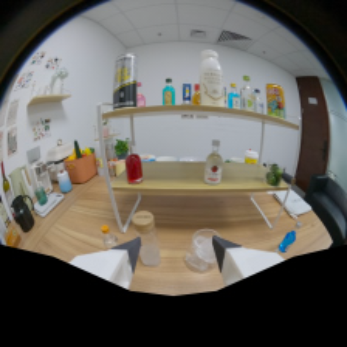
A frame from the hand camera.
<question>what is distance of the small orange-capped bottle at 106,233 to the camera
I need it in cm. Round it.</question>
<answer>Approx. 25 centimeters.</answer>
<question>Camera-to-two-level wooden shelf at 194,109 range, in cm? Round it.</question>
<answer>Approx. 22 centimeters.</answer>
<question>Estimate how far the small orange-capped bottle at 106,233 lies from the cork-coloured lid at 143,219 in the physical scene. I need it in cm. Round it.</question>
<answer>Approx. 11 centimeters.</answer>
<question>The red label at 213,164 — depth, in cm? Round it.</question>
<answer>Approx. 28 centimeters.</answer>
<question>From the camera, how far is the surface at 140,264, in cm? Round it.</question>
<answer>Approx. 27 centimeters.</answer>
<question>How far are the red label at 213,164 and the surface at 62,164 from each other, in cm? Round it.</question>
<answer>Approx. 82 centimeters.</answer>
